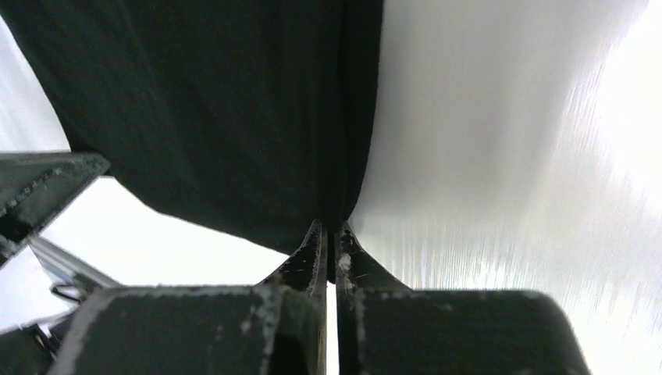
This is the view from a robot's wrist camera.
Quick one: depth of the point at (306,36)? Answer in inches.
about 4.7 inches
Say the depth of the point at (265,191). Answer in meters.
about 0.173 meters
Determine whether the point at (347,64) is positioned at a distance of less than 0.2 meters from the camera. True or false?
true
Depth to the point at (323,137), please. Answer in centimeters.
about 13.6 centimeters
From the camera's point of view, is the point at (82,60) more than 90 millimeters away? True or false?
true
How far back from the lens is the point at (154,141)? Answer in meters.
about 0.210 meters
